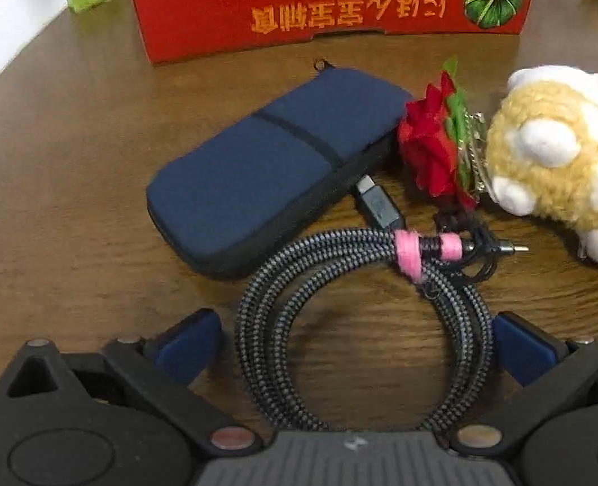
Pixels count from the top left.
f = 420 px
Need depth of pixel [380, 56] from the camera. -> 11.3 in
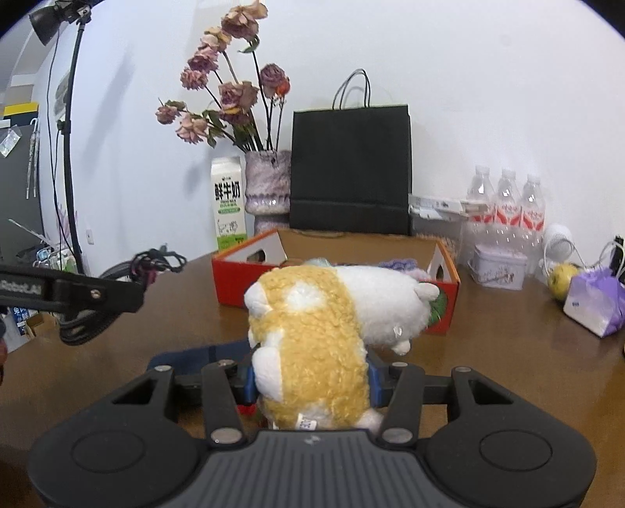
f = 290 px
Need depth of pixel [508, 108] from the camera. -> 17.7 in
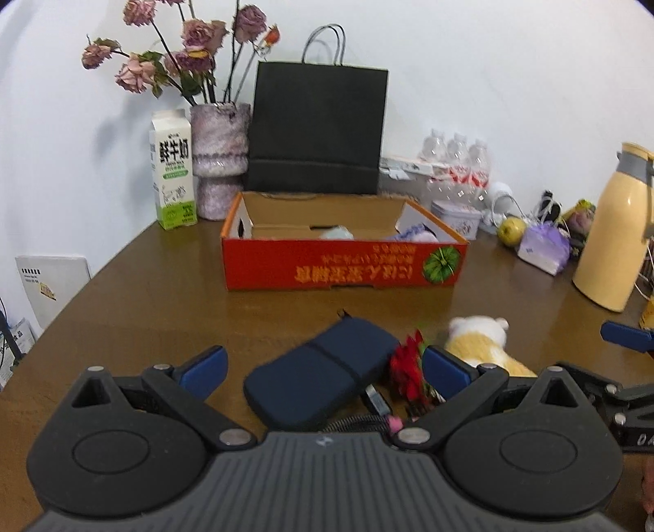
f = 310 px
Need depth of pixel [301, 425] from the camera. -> 7.6 in
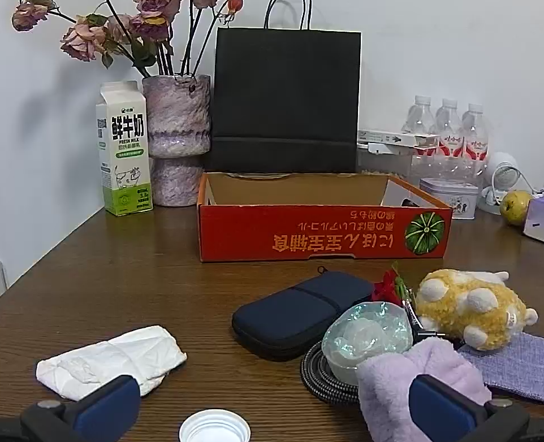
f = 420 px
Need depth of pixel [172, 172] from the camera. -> 29.7 in
